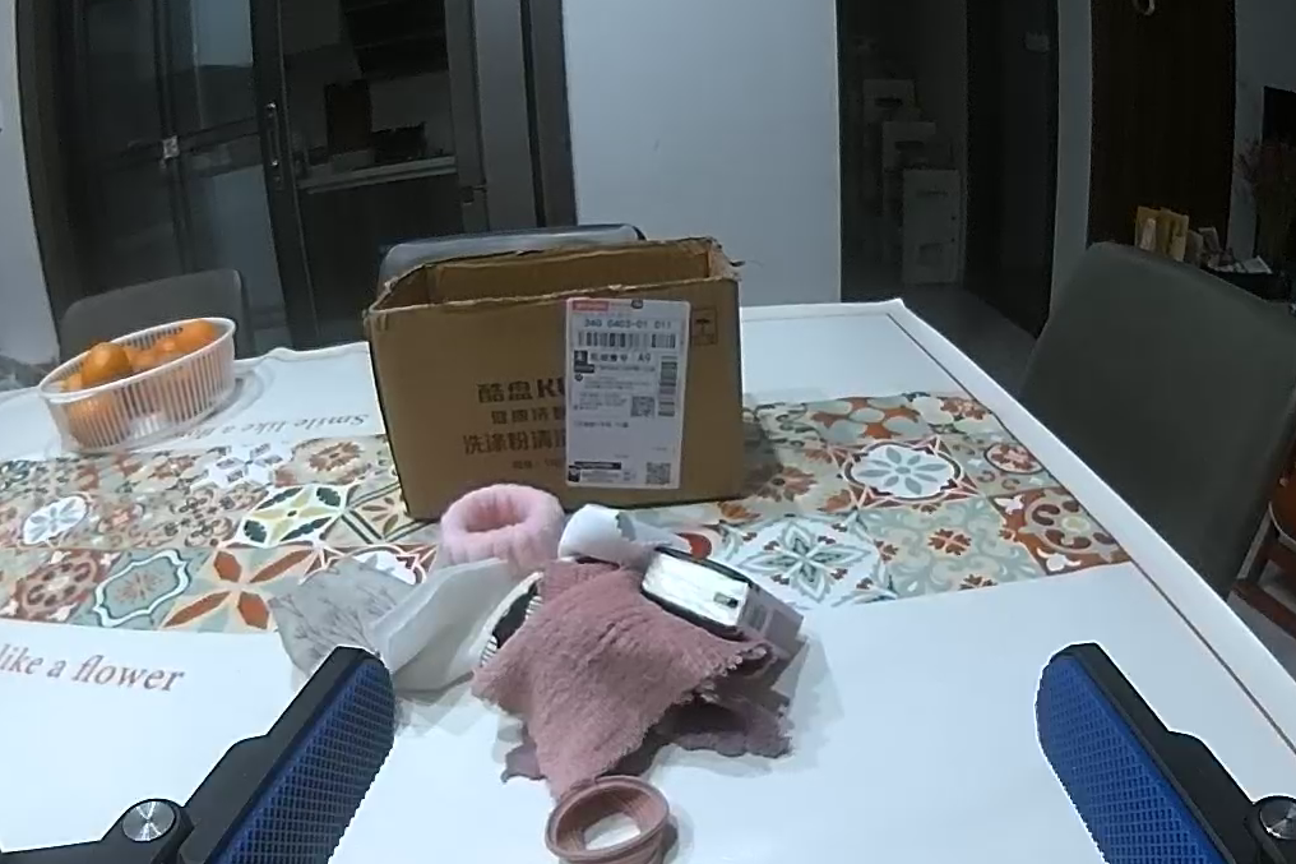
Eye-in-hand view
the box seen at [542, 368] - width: 23 centimetres.
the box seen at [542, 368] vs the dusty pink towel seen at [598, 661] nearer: The dusty pink towel.
